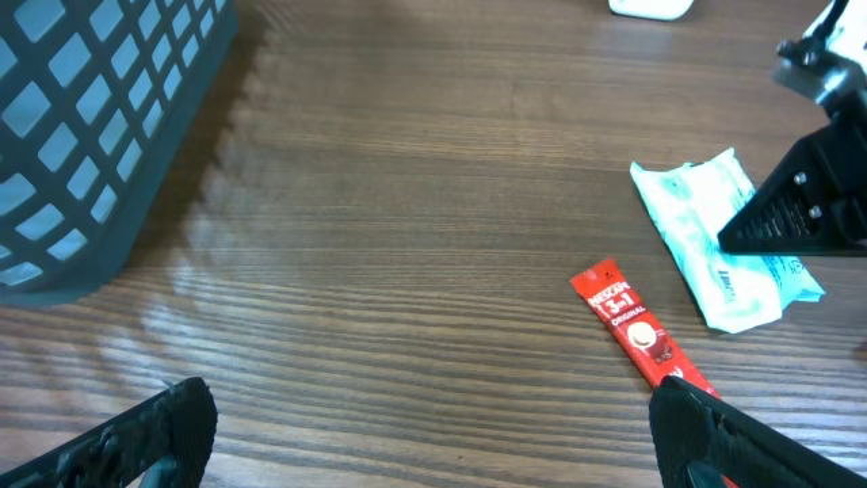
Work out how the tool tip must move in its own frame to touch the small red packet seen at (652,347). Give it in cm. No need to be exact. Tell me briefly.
Move 13 cm right, 10 cm down and 14 cm forward.
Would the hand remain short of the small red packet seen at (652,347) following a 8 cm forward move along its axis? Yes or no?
Yes
